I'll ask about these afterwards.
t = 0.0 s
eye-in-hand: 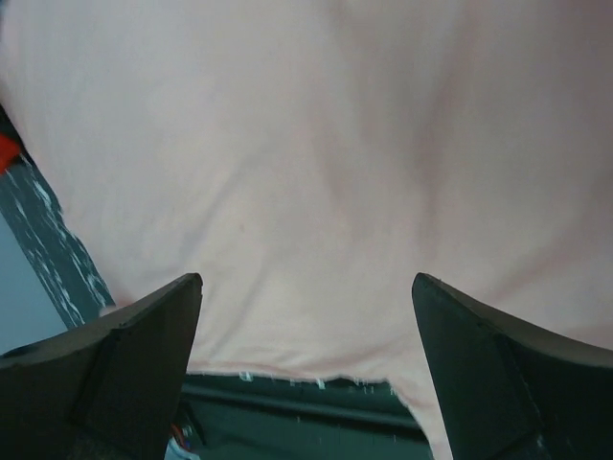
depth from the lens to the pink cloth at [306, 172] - 25 cm
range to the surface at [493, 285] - 20 cm
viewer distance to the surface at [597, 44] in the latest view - 14 cm
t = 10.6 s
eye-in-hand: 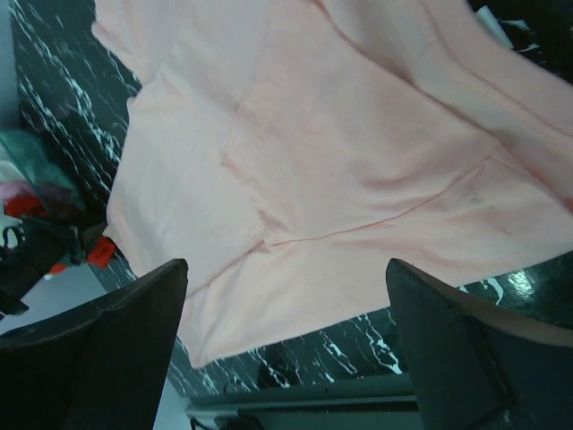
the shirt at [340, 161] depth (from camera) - 26 cm
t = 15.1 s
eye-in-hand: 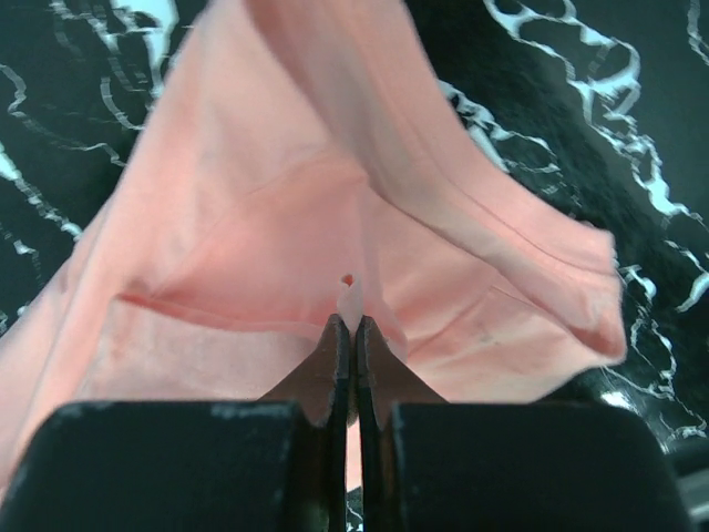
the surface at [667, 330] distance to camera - 21 cm
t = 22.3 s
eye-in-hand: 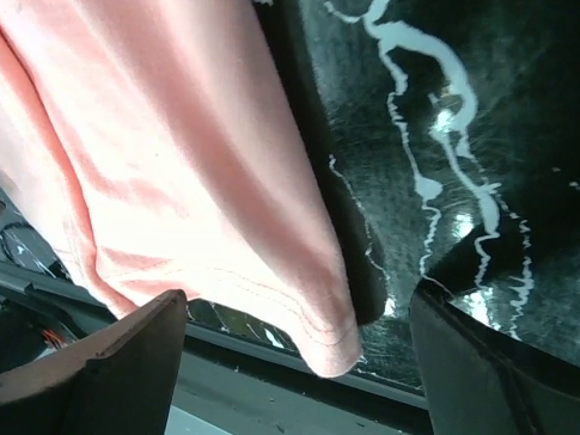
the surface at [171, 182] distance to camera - 16 cm
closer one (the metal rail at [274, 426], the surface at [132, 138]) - the surface at [132, 138]
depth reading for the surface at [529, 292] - 12 cm
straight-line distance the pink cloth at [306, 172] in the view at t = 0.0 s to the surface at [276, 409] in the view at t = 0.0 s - 26 cm
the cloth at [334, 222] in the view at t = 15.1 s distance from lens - 21 cm
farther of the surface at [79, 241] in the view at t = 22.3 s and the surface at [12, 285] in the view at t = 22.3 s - the surface at [12, 285] in the view at t = 22.3 s
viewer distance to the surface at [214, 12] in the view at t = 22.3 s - 11 cm
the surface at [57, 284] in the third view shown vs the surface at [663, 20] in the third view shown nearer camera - the surface at [663, 20] in the third view shown
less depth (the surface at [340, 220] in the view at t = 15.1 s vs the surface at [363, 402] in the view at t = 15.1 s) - the surface at [363, 402] in the view at t = 15.1 s
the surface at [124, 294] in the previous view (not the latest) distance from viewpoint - 23 cm
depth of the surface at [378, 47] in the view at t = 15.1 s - 19 cm
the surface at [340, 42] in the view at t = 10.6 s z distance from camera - 22 cm
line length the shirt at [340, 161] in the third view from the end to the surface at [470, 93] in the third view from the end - 10 cm
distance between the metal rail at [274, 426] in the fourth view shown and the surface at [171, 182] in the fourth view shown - 22 cm
